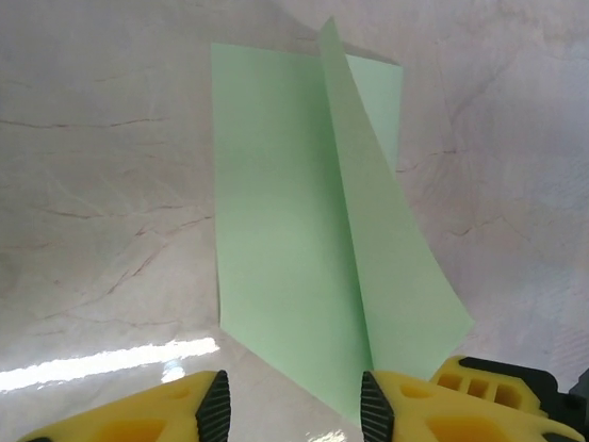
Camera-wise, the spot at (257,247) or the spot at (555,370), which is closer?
The spot at (257,247)
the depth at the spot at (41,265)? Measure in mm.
107 millimeters
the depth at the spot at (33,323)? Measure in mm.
109 millimeters
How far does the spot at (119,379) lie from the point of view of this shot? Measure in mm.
127 millimeters
